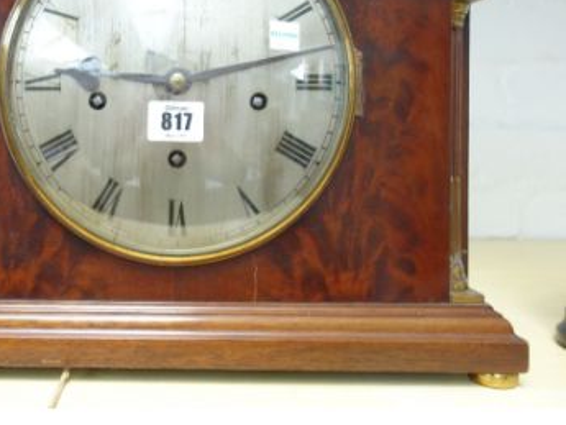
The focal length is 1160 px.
How far do you reckon the mantel clock at pixel (176, 137) is from the silvered clock dial at pixel (176, 82)?
Answer: Around 0.029 m.
